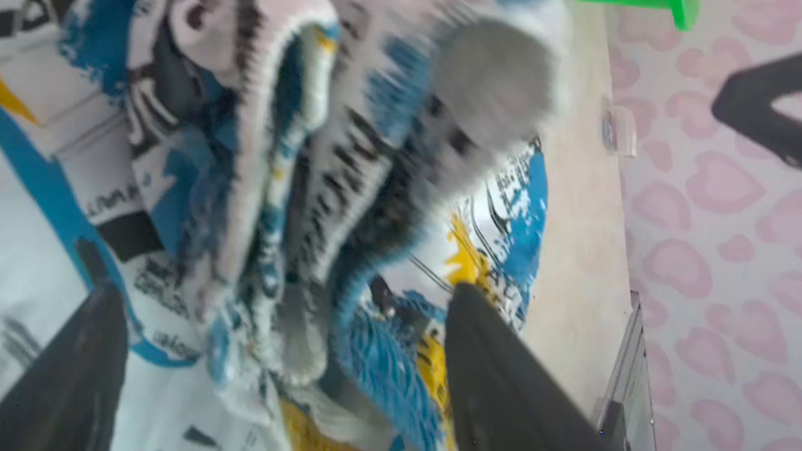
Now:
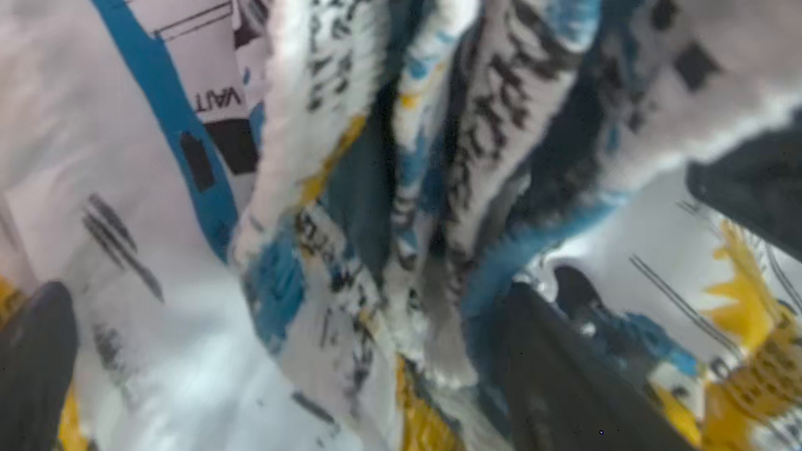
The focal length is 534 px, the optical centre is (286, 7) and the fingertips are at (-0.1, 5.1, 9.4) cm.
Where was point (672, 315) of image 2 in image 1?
[428, 285]
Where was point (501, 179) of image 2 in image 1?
[346, 228]
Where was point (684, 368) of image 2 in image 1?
[439, 318]
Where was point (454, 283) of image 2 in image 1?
[311, 305]
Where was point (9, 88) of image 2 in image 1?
out of view
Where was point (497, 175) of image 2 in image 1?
[343, 225]
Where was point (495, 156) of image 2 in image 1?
[341, 213]
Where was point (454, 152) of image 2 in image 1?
[303, 208]
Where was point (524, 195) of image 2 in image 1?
[361, 233]
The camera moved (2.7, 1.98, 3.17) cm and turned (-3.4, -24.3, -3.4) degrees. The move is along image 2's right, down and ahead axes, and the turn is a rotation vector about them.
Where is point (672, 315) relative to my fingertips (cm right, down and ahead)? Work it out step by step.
In image 1: (428, 285)
Lens distortion: small, but non-square pixels can throw off triangulation
Depth by eye ≈ 12.7 cm
Right of the camera ≈ 9.3 cm
Down from the camera ≈ 6.9 cm
Offset = (right, down, depth) − fingertips = (9.3, 6.9, 12.7) − (-0.1, 5.1, 9.4) = (9.4, 1.8, 3.3) cm
Between the fingers? no
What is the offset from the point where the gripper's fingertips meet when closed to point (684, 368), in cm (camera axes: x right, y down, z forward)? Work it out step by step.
In image 1: (439, 318)
Lens distortion: small, but non-square pixels can throw off triangulation
Depth by eye ≈ 12.5 cm
Right of the camera ≈ 9.4 cm
Down from the camera ≈ 7.9 cm
Offset = (right, down, depth) − fingertips = (9.4, 7.9, 12.5) − (-0.1, 5.1, 9.4) = (9.5, 2.8, 3.1) cm
Between the fingers? no
